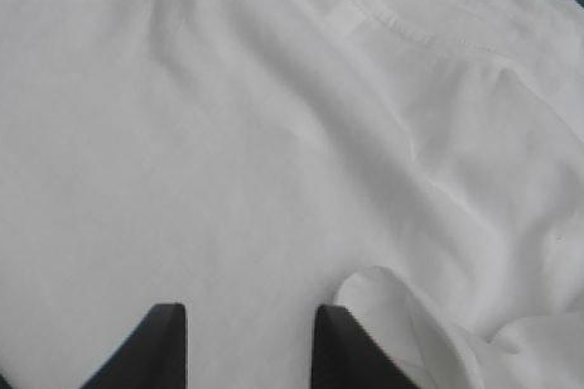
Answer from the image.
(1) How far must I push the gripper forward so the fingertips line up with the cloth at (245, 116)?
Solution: approx. 19.2 centimetres
